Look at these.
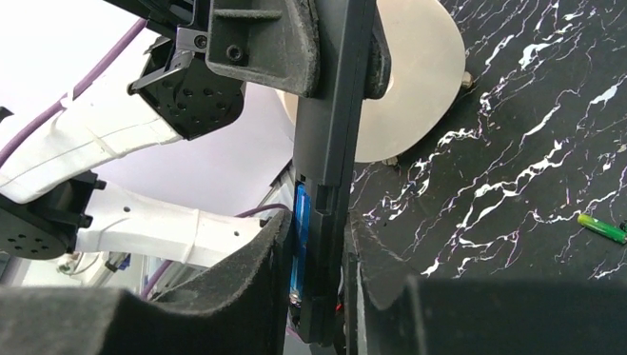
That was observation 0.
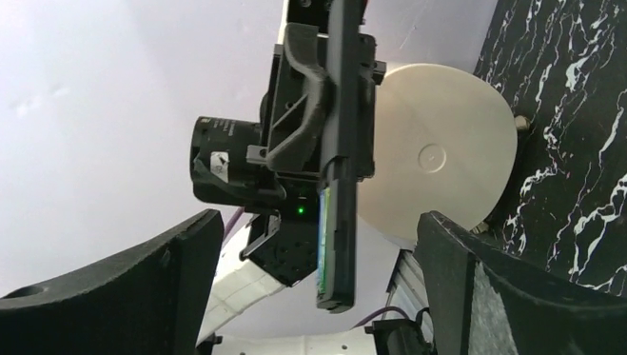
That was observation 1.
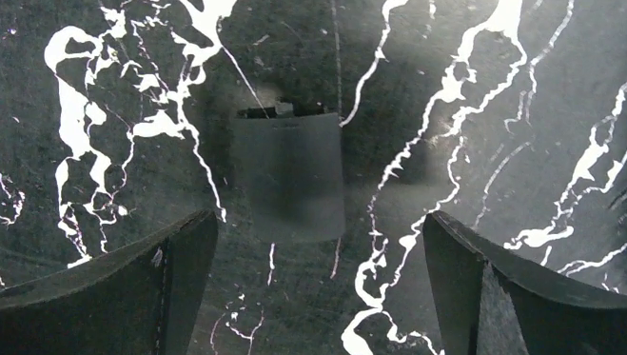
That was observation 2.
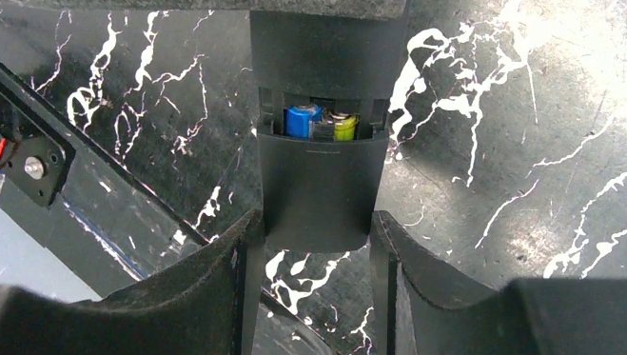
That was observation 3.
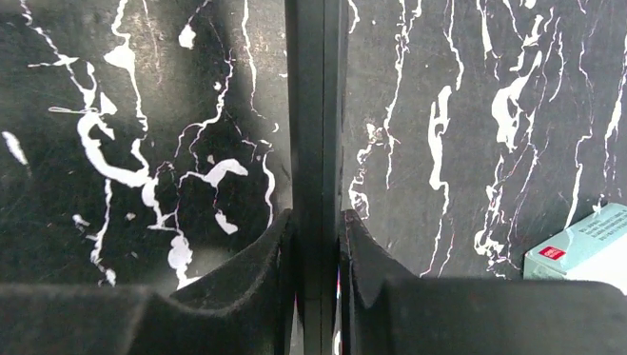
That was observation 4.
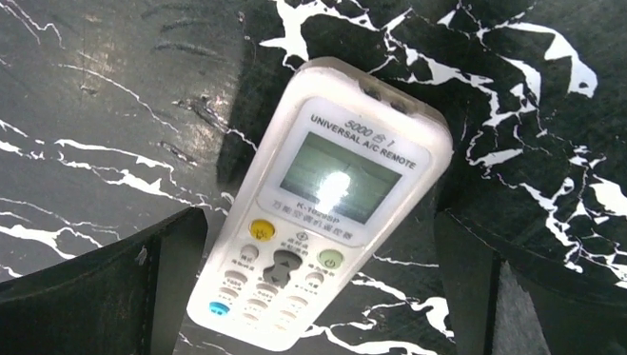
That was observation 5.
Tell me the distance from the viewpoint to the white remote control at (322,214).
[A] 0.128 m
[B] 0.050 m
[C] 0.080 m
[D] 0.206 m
A
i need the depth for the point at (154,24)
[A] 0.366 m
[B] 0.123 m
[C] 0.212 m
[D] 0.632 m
B
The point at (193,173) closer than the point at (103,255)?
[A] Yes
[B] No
B
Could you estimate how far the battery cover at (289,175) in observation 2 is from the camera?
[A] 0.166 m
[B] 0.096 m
A
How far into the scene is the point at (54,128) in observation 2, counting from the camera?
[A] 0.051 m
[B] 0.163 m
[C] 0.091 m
B
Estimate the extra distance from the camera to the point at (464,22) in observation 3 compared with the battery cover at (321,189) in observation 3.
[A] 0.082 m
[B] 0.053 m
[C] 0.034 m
A
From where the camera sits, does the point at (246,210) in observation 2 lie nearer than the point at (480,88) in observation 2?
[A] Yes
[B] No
B
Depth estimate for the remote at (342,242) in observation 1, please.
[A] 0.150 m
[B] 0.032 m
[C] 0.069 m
A
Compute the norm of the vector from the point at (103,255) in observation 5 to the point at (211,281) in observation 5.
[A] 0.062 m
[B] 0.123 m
A
